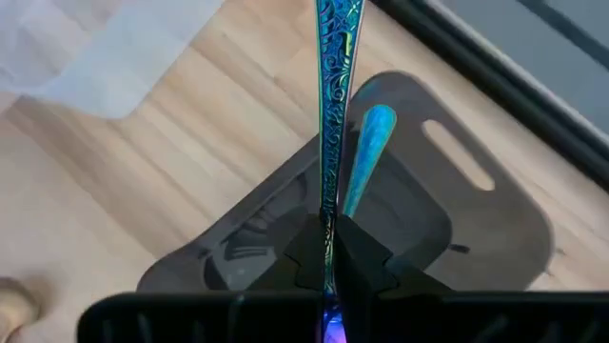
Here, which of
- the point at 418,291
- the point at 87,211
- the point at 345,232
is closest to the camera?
the point at 418,291

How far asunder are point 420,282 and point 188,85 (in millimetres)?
245

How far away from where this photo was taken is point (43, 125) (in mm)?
246

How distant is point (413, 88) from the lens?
0.266m

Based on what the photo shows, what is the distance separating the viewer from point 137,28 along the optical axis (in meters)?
0.258

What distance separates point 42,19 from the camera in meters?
0.255

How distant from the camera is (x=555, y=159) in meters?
0.259

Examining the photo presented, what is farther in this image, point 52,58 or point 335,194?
point 52,58

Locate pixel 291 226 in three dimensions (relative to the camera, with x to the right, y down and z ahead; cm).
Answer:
(-0.9, 4.2, 24.5)

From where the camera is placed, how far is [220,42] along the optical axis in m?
0.261

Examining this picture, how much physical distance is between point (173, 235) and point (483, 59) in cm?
30.0

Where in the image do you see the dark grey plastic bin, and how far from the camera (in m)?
(476, 204), 0.249 m

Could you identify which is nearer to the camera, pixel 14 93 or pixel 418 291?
pixel 418 291

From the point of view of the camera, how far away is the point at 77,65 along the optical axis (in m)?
0.250

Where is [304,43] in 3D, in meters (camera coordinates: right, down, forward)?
(0.002, -0.111, 0.264)

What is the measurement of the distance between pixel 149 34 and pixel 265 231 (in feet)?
0.624

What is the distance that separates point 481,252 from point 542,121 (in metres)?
0.123

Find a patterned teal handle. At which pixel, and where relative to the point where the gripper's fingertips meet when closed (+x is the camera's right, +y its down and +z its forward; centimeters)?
(330, 114), offset (-0.2, -3.7, -1.1)

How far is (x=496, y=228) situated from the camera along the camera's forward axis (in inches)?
9.73
